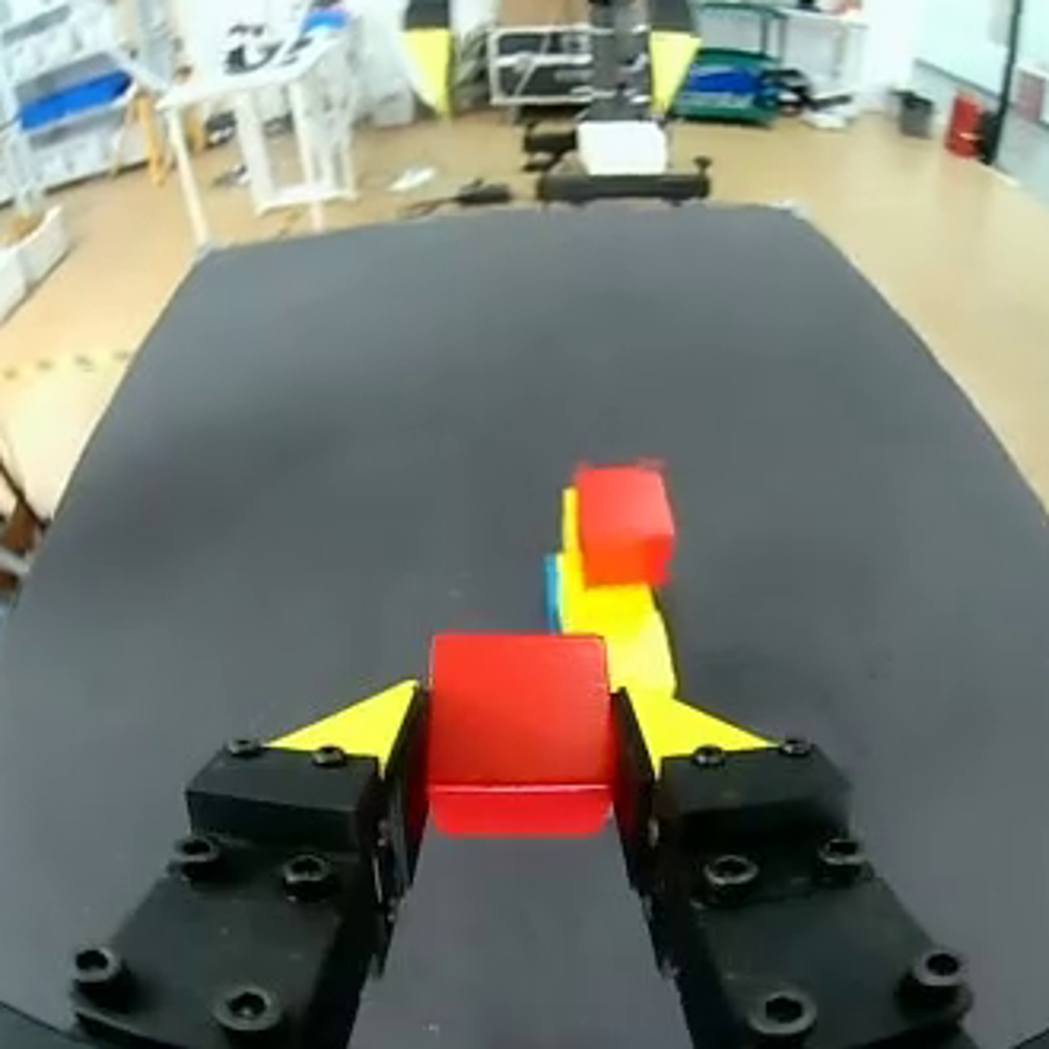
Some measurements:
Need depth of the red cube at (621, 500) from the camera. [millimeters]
228 millimeters.
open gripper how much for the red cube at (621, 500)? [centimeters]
3.1 centimeters.
